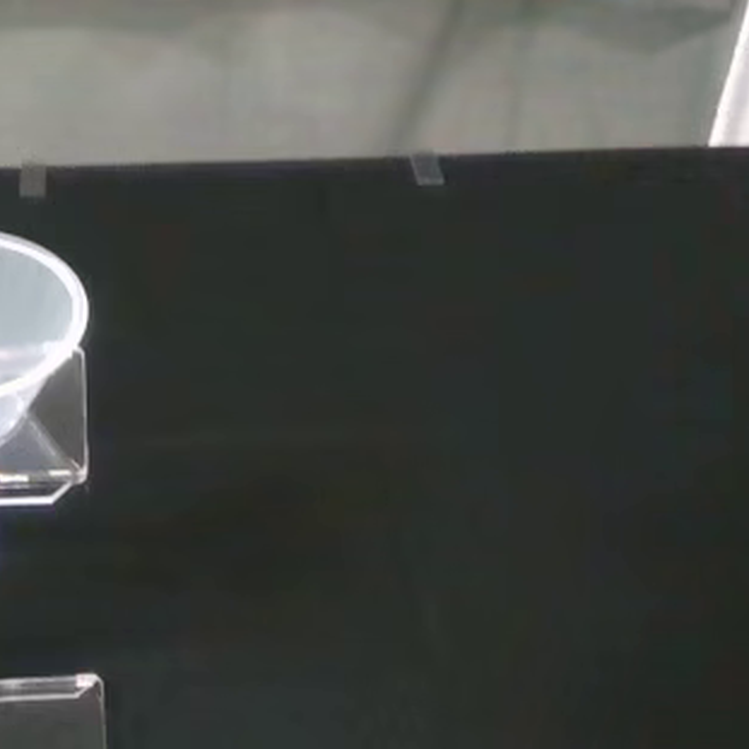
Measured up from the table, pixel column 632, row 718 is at 0.000m.
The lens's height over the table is 0.474m.
